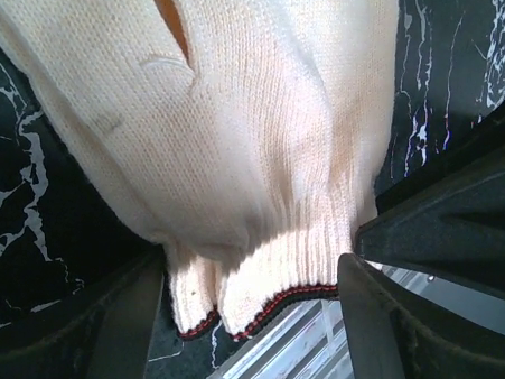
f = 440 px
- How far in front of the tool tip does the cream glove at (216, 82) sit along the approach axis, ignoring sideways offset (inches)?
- Looks like 0.9 inches.
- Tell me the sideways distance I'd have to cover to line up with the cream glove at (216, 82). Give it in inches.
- Looks like 0.4 inches left.
